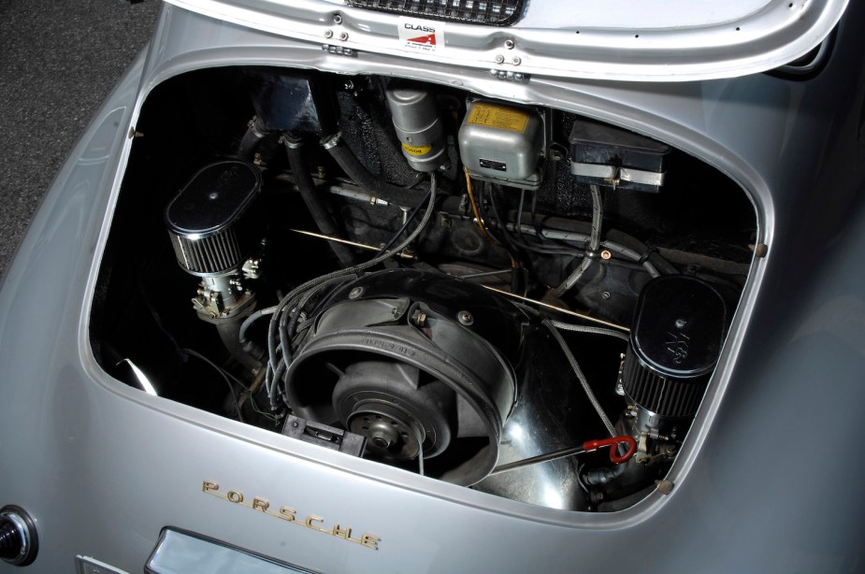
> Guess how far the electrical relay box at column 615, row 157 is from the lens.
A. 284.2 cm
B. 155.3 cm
B
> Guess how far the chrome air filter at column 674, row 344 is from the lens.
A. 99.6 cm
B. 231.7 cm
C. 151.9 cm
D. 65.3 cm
C
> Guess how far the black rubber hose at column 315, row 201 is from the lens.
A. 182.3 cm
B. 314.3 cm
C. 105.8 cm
A
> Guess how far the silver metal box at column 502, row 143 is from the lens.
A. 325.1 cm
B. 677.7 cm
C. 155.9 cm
C
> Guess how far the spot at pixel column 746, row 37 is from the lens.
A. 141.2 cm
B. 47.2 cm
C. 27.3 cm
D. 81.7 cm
A
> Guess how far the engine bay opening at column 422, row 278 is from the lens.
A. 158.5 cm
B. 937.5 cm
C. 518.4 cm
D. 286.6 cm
A
